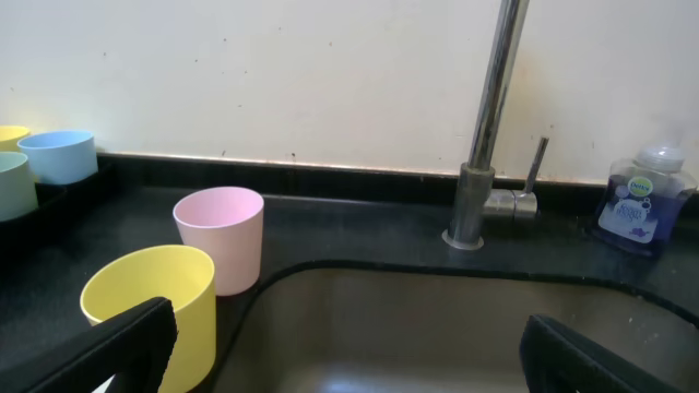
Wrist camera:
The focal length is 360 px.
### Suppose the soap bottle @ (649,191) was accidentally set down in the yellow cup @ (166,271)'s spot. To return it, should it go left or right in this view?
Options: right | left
right

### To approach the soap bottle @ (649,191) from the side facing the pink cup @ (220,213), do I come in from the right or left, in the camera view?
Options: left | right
left

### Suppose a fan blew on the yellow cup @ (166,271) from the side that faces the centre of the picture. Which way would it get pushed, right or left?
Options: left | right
left

